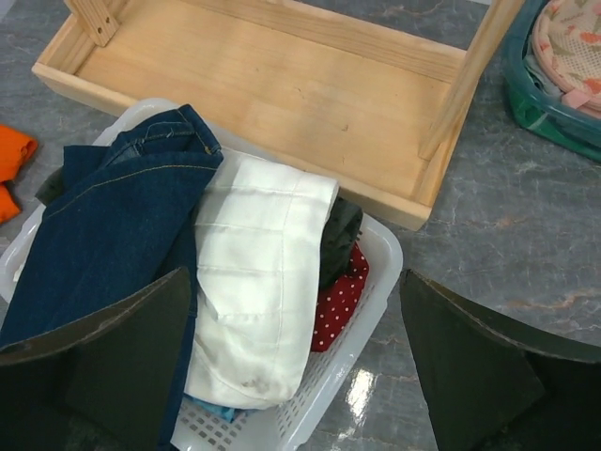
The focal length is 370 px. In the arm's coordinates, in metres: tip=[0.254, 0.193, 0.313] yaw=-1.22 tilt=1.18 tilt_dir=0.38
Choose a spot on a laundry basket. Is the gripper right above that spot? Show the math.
Laundry basket: pixel (285, 427)
Going straight down, the gripper lands at: (312, 313)
Error right in the image ≈ -0.029 m
Error up in the image ≈ -0.097 m
Image right, in the arm's axes = (cos(yaw), sin(yaw)) = (cos(-1.22), sin(-1.22)) = (0.344, -0.939)
Image up, in the arm's axes = (-sin(yaw), cos(yaw)) = (0.939, 0.344)
Move = error right × image right + error up × image up = -0.029 × (0.344, -0.939) + (-0.097) × (0.939, 0.344) = (-0.101, -0.006) m
Target = tip + move = (0.254, 0.193) + (-0.101, -0.006) = (0.153, 0.187) m
Distance to move = √((-0.101)² + (-0.006)²) = 0.101 m
Lined up (within 0.02 m)? 0.101 ≥ 0.02, so no
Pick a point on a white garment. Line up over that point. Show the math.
White garment: pixel (264, 213)
Going straight down, the gripper lands at: (312, 313)
Error right in the image ≈ -0.037 m
Error up in the image ≈ 0.079 m
Image right, in the arm's axes = (cos(yaw), sin(yaw)) = (cos(-1.22), sin(-1.22)) = (0.344, -0.939)
Image up, in the arm's axes = (-sin(yaw), cos(yaw)) = (0.939, 0.344)
Move = error right × image right + error up × image up = -0.037 × (0.344, -0.939) + 0.079 × (0.939, 0.344) = (0.061, 0.062) m
Target = tip + move = (0.254, 0.193) + (0.061, 0.062) = (0.315, 0.255) m
Distance to move = √(0.061² + 0.062²) = 0.087 m
Already lined up (within 0.02 m)? 0.087 ≥ 0.02, so no
